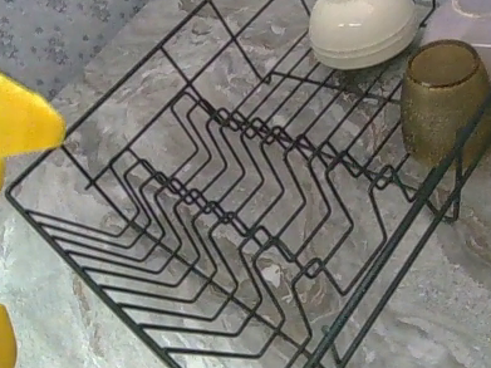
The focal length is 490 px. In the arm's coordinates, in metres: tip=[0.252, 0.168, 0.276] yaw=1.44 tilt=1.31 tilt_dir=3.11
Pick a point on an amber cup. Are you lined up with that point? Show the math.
Amber cup: pixel (446, 81)
Going straight down, the gripper lands: below the picture
Gap right in the picture ≈ 0.084 m
Gap up in the picture ≈ 0.227 m
Picture right, in the arm's axes = (cos(yaw), sin(yaw)) = (cos(1.44), sin(1.44)) = (0.130, 0.991)
Picture up, in the arm's axes = (-sin(yaw), cos(yaw)) = (-0.991, 0.130)
Move = gap right × picture right + gap up × picture up = 0.084 × (0.130, 0.991) + 0.227 × (-0.991, 0.130) = (-0.214, 0.113) m
Target = tip + move = (0.252, 0.168) + (-0.214, 0.113) = (0.038, 0.281) m
Distance to move = √((-0.214)² + 0.113²) = 0.242 m
Lined up (within 0.02 m)? 0.242 ≥ 0.02, so no
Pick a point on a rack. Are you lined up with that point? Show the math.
Rack: pixel (256, 212)
Going straight down, the gripper lands: below the picture
Gap right in the picture ≈ -0.097 m
Gap up in the picture ≈ 0.254 m
Picture right, in the arm's axes = (cos(yaw), sin(yaw)) = (cos(1.44), sin(1.44)) = (0.130, 0.991)
Picture up, in the arm's axes = (-sin(yaw), cos(yaw)) = (-0.991, 0.130)
Move = gap right × picture right + gap up × picture up = -0.097 × (0.130, 0.991) + 0.254 × (-0.991, 0.130) = (-0.264, -0.063) m
Target = tip + move = (0.252, 0.168) + (-0.264, -0.063) = (-0.012, 0.105) m
Distance to move = √((-0.264)² + (-0.063)²) = 0.271 m
Lined up (within 0.02 m)? 0.271 ≥ 0.02, so no
